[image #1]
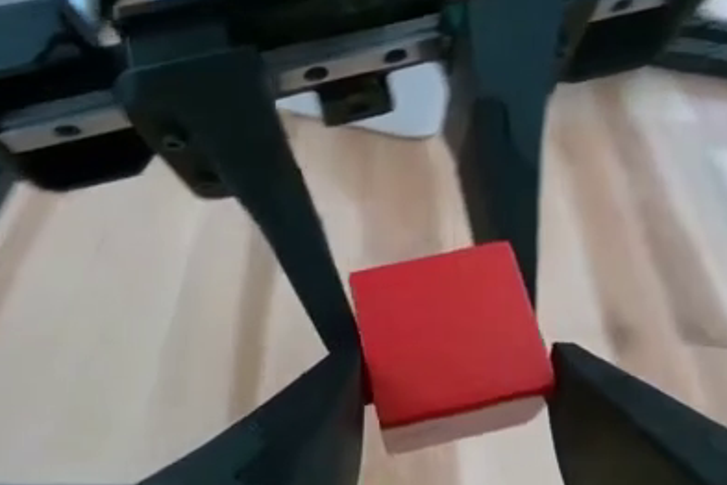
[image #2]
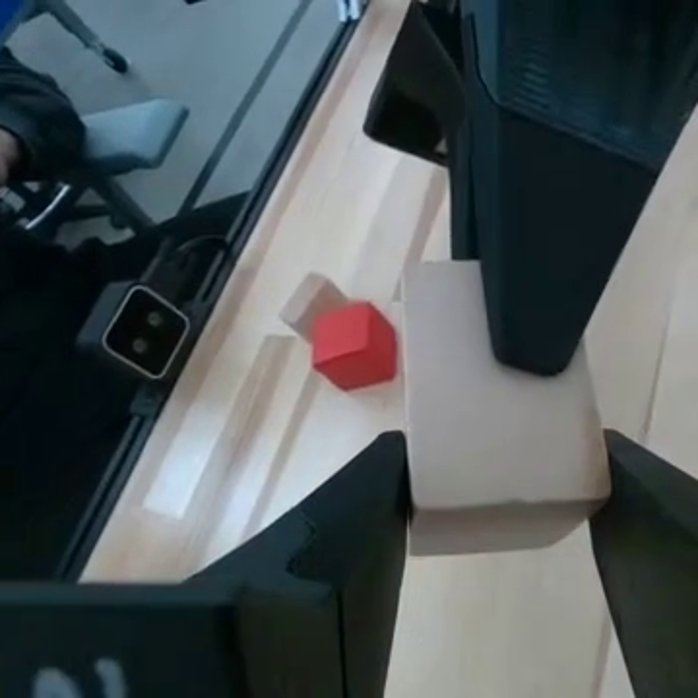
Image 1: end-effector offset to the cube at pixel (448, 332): left by 3 mm / up by 9 mm / back by 2 mm
